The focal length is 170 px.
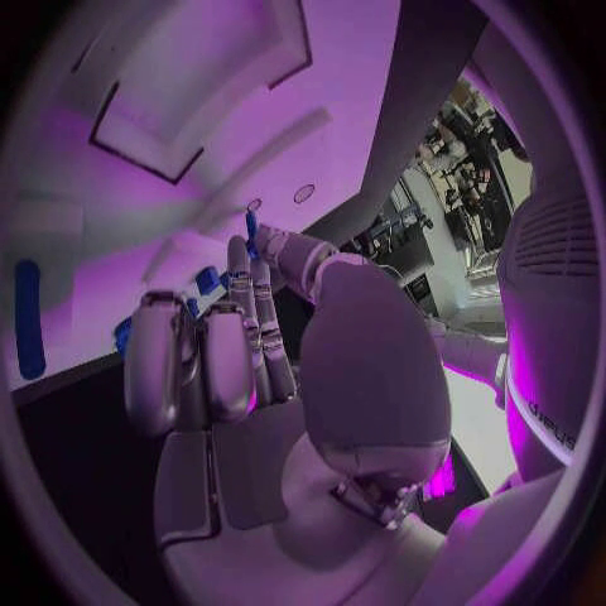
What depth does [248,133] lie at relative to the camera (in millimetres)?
67

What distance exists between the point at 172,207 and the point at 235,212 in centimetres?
4.7

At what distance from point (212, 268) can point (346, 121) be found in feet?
0.52

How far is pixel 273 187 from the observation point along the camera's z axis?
11.5 cm

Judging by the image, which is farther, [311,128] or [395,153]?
[395,153]

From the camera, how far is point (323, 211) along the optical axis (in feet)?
0.72

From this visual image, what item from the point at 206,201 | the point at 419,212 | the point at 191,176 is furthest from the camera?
the point at 419,212

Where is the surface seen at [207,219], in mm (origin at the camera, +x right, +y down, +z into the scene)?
(-64, -47, 106)

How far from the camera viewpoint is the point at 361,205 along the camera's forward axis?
11.50 inches

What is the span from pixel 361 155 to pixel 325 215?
0.10m

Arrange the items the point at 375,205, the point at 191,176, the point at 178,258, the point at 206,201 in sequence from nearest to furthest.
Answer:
the point at 191,176
the point at 206,201
the point at 178,258
the point at 375,205

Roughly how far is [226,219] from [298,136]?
0.07 m

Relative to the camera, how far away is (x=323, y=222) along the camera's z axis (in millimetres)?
265

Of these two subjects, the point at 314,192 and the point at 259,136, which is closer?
the point at 259,136

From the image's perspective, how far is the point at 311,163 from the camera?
11.6 centimetres

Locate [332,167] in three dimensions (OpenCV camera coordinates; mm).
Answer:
(31, -99, 136)

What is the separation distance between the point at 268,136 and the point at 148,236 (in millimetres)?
88

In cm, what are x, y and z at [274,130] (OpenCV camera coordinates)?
(-1.3, -7.4, 7.3)

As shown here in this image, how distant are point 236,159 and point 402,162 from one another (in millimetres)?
253

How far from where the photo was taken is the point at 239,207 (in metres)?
0.11

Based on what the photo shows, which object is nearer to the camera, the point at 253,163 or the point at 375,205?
the point at 253,163

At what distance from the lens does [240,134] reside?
0.07 m

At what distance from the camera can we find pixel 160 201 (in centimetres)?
6.9
